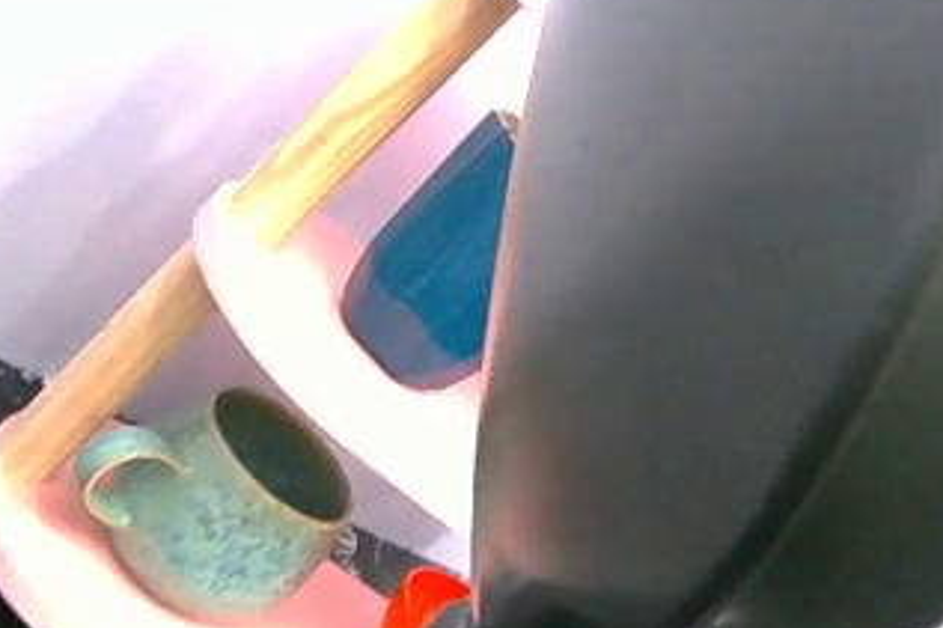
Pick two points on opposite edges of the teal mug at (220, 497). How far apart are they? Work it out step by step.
Actual span ≈ 9.8 cm
Edge pixels: (172, 419), (281, 597)
Span in pixels = √((281 - 172)² + (597 - 419)²) = 209 px
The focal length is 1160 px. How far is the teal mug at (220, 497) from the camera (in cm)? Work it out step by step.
Depth = focal length × actual span / span in pixels = 1160 × 9.8 / 209 = 54.4 cm
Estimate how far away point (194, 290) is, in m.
0.497
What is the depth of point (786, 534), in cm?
7.4
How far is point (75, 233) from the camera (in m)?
0.600
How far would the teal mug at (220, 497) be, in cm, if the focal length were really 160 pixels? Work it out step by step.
Depth = focal length × actual span / span in pixels = 160 × 9.8 / 209 = 7.5 cm
